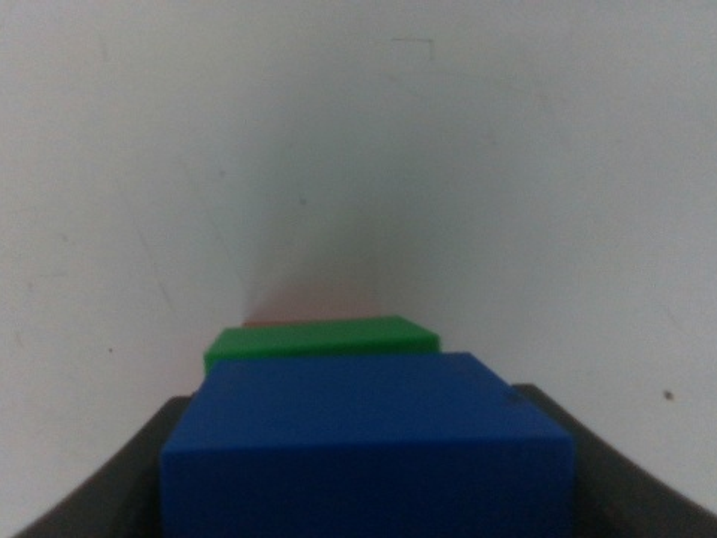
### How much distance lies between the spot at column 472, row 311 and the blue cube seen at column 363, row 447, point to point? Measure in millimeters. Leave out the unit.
152

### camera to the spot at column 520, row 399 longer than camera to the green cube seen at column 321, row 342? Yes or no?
no

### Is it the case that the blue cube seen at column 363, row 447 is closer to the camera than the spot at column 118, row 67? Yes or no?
yes

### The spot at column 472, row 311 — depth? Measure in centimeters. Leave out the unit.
24.9

